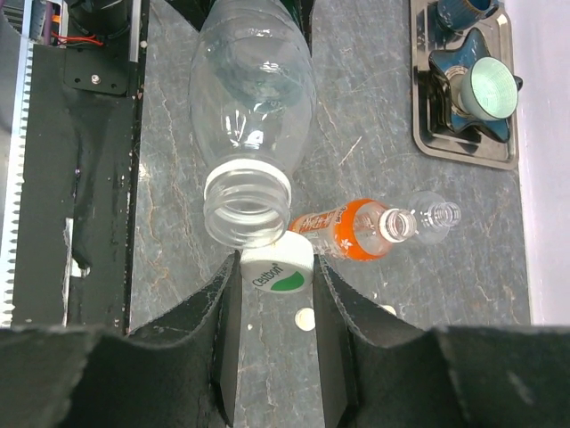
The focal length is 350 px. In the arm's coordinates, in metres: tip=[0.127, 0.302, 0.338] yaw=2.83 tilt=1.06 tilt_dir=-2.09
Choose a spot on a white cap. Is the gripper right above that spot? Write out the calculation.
White cap: pixel (280, 267)
Where the gripper would land: (278, 263)
Error right in the image ≈ -0.006 m
Error up in the image ≈ -0.002 m
Image right, in the arm's axes = (cos(yaw), sin(yaw)) = (cos(2.83), sin(2.83)) = (-0.952, 0.307)
Image up, in the arm's axes = (-sin(yaw), cos(yaw)) = (-0.307, -0.952)
Move = error right × image right + error up × image up = -0.006 × (-0.952, 0.307) + (-0.002) × (-0.307, -0.952) = (0.006, 0.000) m
Goal = tip + move = (0.127, 0.302) + (0.006, 0.000) = (0.133, 0.302) m
Distance to move = √(0.006² + 0.000²) = 0.006 m
Lined up (within 0.02 m)? 0.006 < 0.02, so yes
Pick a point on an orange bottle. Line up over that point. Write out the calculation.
Orange bottle: pixel (361, 231)
Where the gripper would land: (278, 263)
Error right in the image ≈ 0.134 m
Error up in the image ≈ 0.034 m
Image right, in the arm's axes = (cos(yaw), sin(yaw)) = (cos(2.83), sin(2.83)) = (-0.952, 0.307)
Image up, in the arm's axes = (-sin(yaw), cos(yaw)) = (-0.307, -0.952)
Move = error right × image right + error up × image up = 0.134 × (-0.952, 0.307) + 0.034 × (-0.307, -0.952) = (-0.138, 0.009) m
Goal = tip + move = (0.127, 0.302) + (-0.138, 0.009) = (-0.011, 0.311) m
Distance to move = √((-0.138)² + 0.009²) = 0.138 m
Lined up already (within 0.02 m)? 0.138 ≥ 0.02, so no
